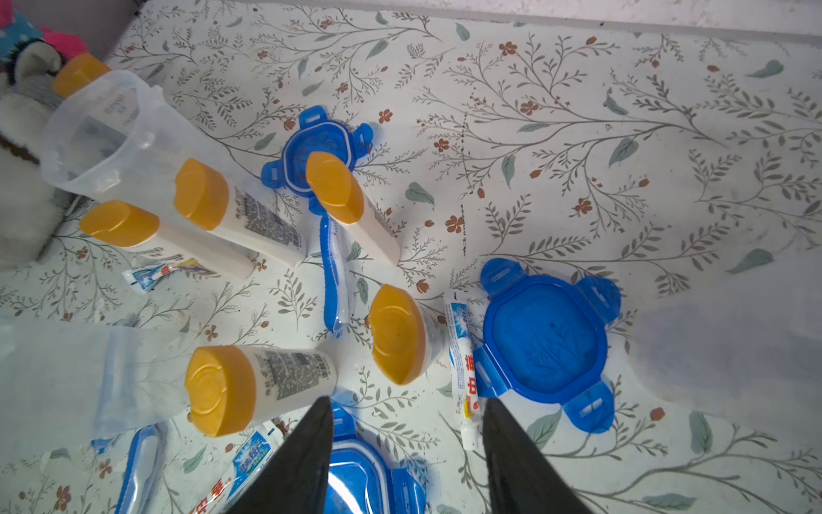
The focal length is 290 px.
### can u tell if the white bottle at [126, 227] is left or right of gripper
left

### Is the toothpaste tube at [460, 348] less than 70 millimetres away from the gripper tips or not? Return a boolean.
false

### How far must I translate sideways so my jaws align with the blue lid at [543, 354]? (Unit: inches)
right by 4.0 inches

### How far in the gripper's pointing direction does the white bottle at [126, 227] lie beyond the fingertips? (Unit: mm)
108 millimetres

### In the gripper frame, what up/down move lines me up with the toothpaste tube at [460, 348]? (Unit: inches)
down by 2.7 inches

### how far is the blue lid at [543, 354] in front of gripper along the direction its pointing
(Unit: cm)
10.0 centimetres

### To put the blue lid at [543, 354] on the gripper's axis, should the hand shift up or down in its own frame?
down

